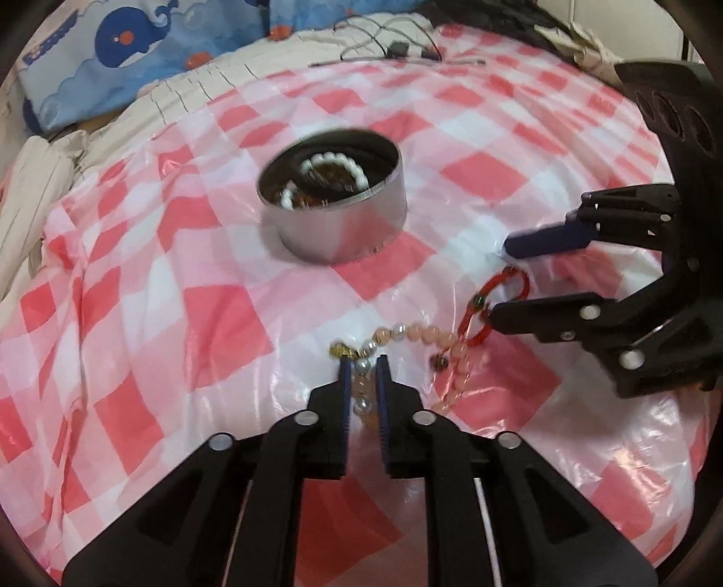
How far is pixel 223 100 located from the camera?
32.7cm

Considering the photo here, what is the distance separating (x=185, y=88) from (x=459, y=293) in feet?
2.388

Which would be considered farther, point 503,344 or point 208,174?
point 208,174

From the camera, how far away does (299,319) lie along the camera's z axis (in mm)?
146

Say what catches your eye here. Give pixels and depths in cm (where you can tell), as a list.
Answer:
- red-and-white checked plastic cloth (181, 271): 14.0 cm
- white bead bracelet (335, 160)
- round metal tin (344, 230): 15.7 cm
- red cord bracelet (465, 322)
- blue whale-print fabric (127, 45)
- pink bead bracelet (409, 337)

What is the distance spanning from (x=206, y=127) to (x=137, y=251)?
250mm

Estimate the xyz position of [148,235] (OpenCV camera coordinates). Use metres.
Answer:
(-0.188, -0.052, 0.191)

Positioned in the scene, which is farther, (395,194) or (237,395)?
(395,194)

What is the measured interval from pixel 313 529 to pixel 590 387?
6.31 inches

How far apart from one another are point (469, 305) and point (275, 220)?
4.94 inches

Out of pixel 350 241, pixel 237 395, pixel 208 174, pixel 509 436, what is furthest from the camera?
pixel 208 174

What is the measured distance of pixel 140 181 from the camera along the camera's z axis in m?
0.264

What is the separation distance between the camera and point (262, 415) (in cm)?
11.5

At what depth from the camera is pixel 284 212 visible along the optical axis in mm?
147

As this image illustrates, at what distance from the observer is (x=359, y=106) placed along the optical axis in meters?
0.278

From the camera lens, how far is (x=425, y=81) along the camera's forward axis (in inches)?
11.19

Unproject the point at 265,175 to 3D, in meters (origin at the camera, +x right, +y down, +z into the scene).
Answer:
(-0.066, -0.083, 0.174)

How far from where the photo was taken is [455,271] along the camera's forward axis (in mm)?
155
